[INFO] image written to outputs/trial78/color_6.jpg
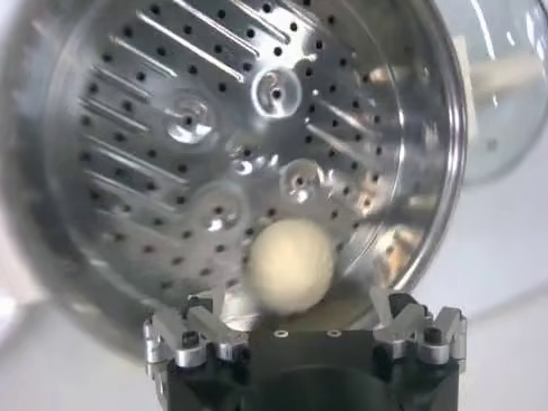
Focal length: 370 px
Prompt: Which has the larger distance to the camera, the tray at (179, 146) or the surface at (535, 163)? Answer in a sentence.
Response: I'd go with the surface at (535, 163).

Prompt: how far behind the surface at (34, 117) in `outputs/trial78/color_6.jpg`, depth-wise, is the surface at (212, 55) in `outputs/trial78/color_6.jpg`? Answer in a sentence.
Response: It's 4.9 cm farther away.

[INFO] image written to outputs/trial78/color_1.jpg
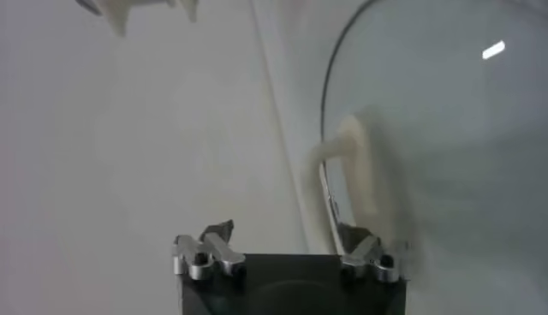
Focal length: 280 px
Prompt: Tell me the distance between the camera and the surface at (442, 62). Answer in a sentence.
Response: It's 15.4 cm away.

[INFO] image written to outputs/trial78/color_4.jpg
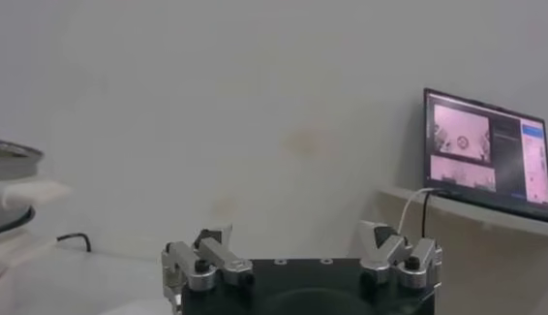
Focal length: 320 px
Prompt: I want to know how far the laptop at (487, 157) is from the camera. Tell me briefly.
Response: Close to 76.2 cm.

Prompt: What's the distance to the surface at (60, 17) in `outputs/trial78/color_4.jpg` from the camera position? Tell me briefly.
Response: About 67.7 cm.

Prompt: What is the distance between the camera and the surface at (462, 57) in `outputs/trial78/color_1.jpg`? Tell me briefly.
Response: Maybe 14.3 cm.

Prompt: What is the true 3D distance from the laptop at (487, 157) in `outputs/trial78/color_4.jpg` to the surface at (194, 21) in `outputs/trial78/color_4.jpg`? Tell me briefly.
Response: 76.5 cm

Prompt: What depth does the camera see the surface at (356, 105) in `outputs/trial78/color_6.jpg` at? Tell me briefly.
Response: Roughly 30.9 cm.

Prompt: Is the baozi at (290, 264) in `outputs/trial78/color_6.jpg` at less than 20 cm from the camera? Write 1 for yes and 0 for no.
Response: 0

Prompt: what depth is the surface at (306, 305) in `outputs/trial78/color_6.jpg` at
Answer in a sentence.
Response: The depth is 28.4 cm.

